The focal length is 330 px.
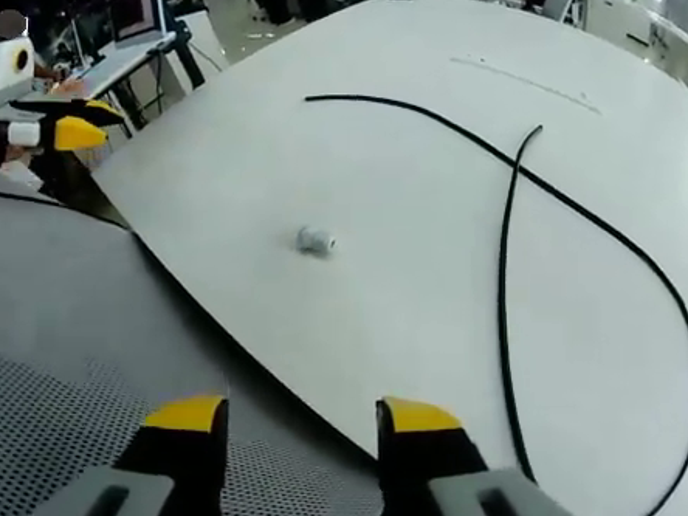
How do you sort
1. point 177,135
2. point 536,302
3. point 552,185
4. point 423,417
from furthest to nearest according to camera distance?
point 177,135 → point 552,185 → point 536,302 → point 423,417

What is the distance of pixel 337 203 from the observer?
33.2cm

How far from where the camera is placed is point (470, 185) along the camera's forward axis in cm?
32.1

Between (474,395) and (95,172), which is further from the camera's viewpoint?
(95,172)

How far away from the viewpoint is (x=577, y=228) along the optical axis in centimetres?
27.1

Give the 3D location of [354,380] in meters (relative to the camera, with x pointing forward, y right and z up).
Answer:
(0.230, 0.009, -0.090)

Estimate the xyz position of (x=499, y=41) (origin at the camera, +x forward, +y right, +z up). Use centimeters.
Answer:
(55.1, 36.1, 47.5)

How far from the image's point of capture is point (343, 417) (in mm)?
215

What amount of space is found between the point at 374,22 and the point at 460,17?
9.51 inches

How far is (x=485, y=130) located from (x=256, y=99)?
375 mm

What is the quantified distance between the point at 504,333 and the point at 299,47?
2.332ft

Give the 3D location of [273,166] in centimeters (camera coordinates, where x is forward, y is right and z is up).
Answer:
(38.4, -8.5, 11.3)

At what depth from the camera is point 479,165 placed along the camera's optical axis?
0.336m

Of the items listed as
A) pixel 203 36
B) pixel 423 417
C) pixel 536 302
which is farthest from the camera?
pixel 203 36

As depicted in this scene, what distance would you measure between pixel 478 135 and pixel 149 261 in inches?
16.84

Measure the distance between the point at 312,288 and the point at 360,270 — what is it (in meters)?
0.044

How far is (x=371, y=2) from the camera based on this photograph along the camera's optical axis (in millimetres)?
841

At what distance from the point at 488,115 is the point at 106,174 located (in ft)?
2.120

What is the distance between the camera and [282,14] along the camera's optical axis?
10.688 feet

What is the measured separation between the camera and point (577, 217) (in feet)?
0.911

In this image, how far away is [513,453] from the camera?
0.179m

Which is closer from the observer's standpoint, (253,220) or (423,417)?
(423,417)

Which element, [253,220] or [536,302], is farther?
[253,220]
